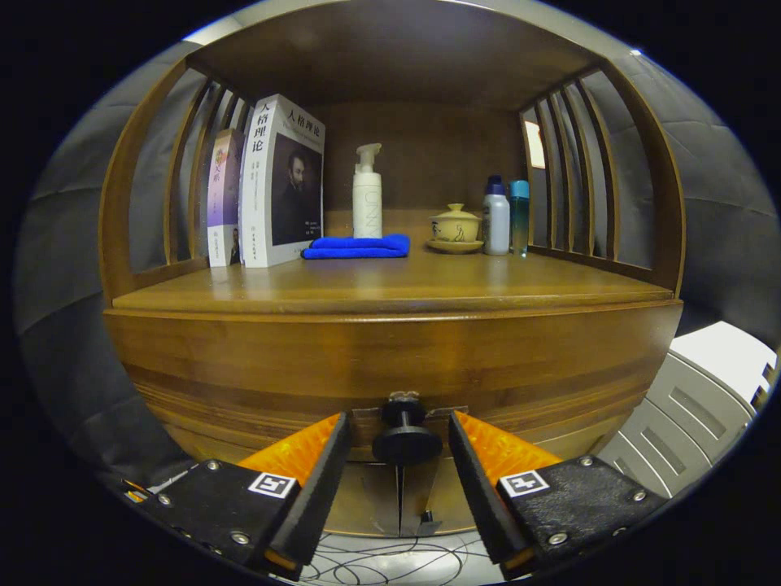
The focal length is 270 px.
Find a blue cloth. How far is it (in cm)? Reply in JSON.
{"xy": [356, 246], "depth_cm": 39.0}
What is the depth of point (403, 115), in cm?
45.0
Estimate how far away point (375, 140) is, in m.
0.472
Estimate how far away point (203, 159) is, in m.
0.251
